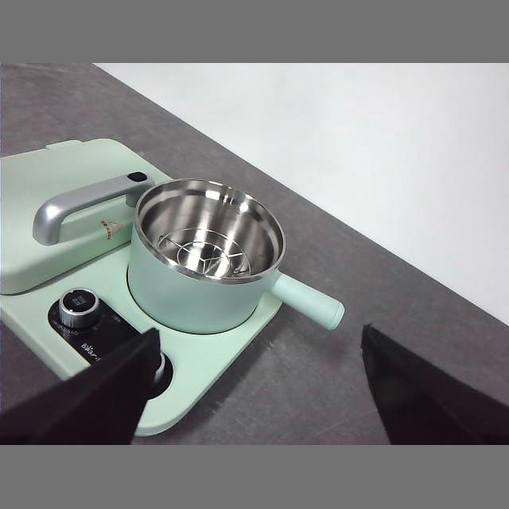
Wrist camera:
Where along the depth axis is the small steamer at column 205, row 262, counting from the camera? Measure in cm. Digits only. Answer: 39.8
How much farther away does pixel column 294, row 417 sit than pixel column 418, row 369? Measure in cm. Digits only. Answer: 30.6
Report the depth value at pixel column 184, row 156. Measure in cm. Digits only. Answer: 72.6
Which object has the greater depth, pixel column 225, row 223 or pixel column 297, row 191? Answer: pixel column 297, row 191
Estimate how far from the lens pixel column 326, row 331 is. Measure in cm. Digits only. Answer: 50.5
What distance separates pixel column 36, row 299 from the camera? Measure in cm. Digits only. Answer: 33.5
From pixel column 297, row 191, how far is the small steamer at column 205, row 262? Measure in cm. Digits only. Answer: 42.5
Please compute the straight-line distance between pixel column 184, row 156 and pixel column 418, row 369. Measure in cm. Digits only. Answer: 70.1
